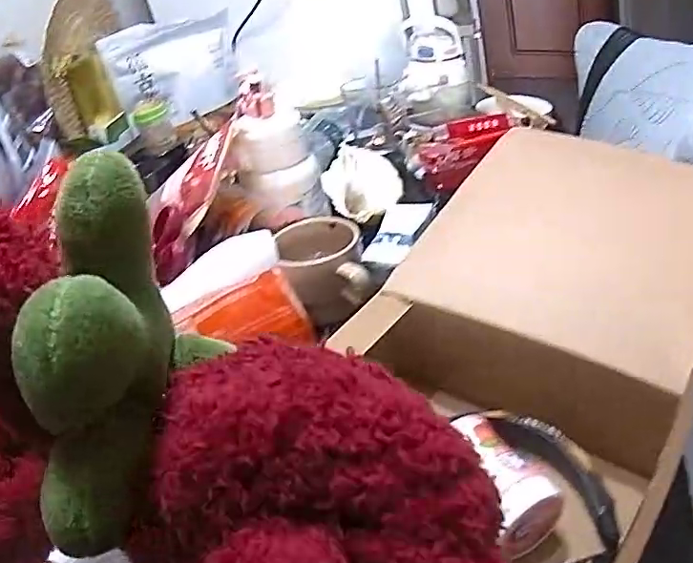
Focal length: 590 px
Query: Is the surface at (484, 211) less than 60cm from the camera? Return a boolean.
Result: True
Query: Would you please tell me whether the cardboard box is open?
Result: Yes, it is open.
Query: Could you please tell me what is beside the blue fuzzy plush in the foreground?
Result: The fuzzy plush is actually red; green plush parts are beside it.
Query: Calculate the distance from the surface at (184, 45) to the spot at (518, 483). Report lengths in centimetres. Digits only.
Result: 71.5
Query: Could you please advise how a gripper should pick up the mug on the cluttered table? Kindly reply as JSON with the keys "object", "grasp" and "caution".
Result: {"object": "mug", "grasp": "Grip it by the handle or across the rim from above", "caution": "Keep it upright in case it holds liquid, and avoid knocking the items crowded around it"}
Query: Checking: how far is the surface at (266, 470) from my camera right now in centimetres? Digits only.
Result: 9.1
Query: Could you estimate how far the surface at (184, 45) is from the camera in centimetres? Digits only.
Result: 75.8
